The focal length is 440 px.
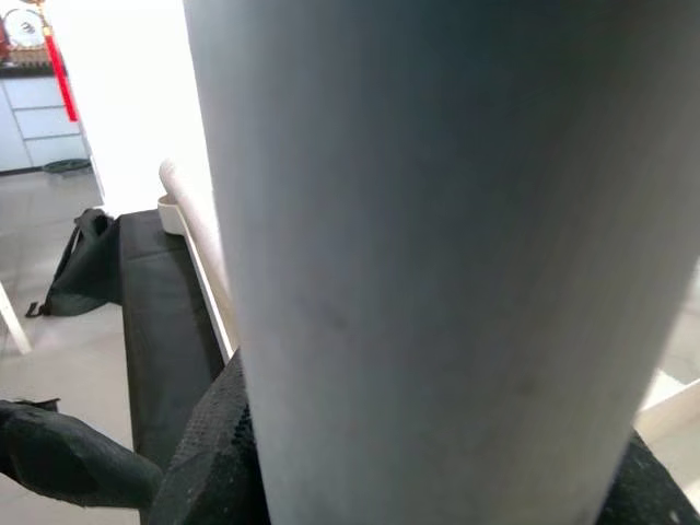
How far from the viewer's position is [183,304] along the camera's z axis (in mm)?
434

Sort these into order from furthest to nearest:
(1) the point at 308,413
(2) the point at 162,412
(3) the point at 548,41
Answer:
(2) the point at 162,412
(1) the point at 308,413
(3) the point at 548,41

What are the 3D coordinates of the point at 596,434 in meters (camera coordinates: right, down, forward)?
(0.034, 0.024, 0.060)

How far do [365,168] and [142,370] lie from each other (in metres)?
0.361

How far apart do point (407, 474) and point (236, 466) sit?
0.024 metres

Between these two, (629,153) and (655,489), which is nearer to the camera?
(629,153)

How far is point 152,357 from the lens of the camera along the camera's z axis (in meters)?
0.364

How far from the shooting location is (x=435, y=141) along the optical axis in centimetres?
4.3

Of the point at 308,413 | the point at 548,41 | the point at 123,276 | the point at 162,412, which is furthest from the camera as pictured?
the point at 123,276

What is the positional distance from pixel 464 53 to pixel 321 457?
0.054 meters

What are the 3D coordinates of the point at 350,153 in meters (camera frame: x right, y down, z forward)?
(0.000, -0.011, 0.045)

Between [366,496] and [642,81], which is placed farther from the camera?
[366,496]

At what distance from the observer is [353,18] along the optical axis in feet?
0.135

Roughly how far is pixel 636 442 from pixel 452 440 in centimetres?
3.5

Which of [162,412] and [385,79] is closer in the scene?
[385,79]

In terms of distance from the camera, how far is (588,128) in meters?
0.043

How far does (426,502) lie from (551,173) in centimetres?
4.7

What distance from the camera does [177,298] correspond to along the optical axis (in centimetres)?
44.6

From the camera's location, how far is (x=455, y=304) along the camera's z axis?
49 mm

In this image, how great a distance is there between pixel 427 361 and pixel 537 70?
0.033m

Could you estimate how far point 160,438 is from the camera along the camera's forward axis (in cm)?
29.8

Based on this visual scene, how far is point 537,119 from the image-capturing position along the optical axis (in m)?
0.042

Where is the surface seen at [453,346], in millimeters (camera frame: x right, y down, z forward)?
(12, 10, 51)
